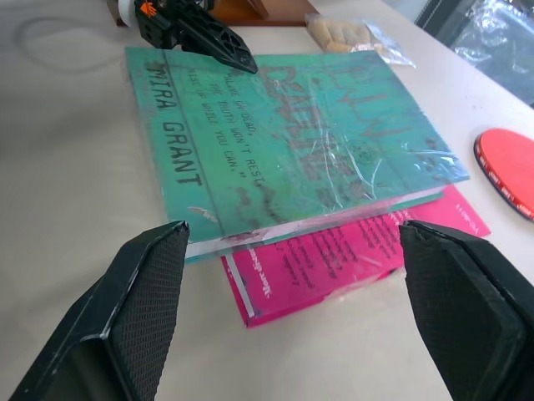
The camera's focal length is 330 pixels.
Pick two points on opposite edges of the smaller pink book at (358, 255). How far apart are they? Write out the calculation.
Physical size ≈ 4.4 cm
Edge pixels: (347, 224), (369, 282)
Apparent size = √((369 − 347)² + (282 − 224)²) = 62 px
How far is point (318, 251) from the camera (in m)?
0.228
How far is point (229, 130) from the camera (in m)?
0.221
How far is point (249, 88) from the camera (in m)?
0.254
